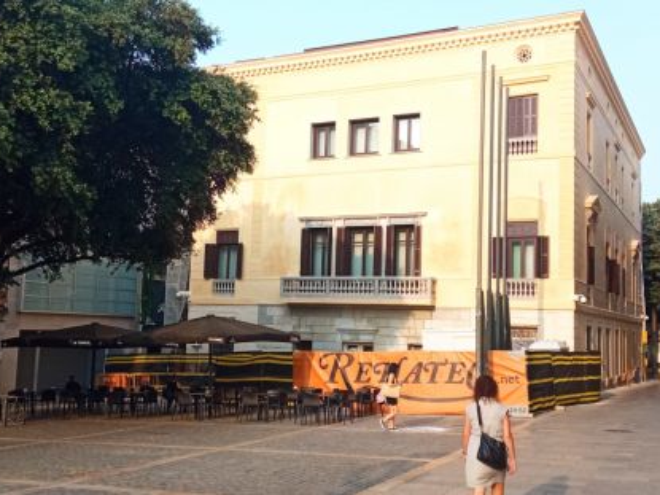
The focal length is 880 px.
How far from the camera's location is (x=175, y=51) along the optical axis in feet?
62.9

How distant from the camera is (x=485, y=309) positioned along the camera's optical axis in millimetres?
25208

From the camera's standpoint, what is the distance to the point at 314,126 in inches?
1400

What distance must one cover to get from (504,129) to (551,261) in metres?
5.16

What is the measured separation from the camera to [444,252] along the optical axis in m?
32.4

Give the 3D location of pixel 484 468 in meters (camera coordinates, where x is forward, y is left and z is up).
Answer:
(7.87, -1.38, -1.97)

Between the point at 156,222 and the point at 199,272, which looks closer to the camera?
the point at 156,222

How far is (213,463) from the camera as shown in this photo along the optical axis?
1405 centimetres

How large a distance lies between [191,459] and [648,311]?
47.0m

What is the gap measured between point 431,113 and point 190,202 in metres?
14.4

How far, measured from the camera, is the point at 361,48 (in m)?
34.4

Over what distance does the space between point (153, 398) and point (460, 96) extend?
53.9 ft

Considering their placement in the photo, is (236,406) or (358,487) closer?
(358,487)

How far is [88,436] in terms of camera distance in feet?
59.1

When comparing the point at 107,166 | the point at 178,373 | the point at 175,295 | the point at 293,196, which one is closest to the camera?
the point at 107,166

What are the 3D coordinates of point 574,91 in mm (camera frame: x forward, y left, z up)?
(31039, -8623, 5488)

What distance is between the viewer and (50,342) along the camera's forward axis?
77.6ft

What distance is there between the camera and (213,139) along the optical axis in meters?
20.6

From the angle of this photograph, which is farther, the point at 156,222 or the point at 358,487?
the point at 156,222

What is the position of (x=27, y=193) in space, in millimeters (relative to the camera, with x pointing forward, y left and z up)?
(17957, 6172, 1105)

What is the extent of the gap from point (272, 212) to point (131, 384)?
382 inches

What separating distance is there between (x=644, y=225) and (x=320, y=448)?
4680 cm

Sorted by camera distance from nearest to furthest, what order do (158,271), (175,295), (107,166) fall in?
(107,166)
(158,271)
(175,295)
